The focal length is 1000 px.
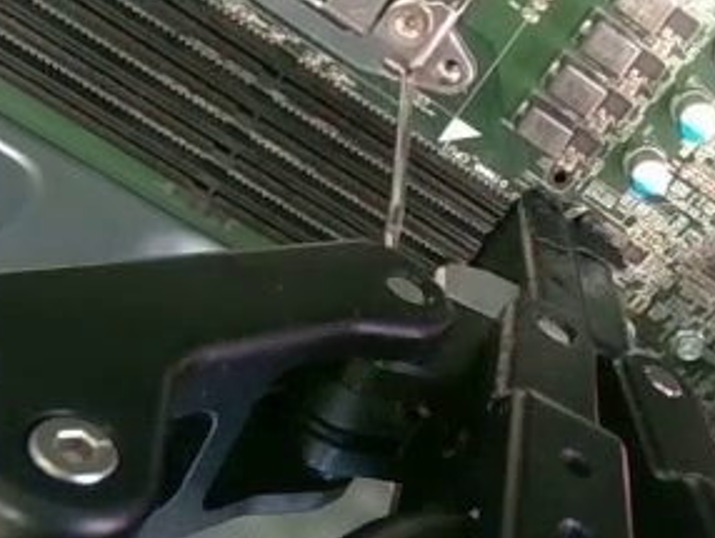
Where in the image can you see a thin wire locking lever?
[401, 168]

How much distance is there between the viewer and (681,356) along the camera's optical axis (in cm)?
22.2

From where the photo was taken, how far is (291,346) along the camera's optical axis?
0.317 feet

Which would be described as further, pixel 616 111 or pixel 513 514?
pixel 616 111

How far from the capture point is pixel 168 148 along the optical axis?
0.216 m

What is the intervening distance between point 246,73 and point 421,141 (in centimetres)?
3.8

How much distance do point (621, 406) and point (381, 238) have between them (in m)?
0.110

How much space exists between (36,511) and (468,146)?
6.00 inches

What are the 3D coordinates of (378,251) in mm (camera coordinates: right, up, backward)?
(3, 2, -116)

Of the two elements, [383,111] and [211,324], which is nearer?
[211,324]

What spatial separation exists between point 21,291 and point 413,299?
0.137ft

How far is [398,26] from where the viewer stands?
0.191 meters

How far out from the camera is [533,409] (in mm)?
95

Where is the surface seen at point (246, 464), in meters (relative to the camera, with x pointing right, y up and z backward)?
(-0.011, -0.020, -0.105)

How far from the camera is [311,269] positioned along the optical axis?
0.350ft

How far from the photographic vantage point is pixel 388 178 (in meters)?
0.212

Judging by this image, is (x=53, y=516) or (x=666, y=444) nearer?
(x=53, y=516)

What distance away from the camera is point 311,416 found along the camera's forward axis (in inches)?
4.20
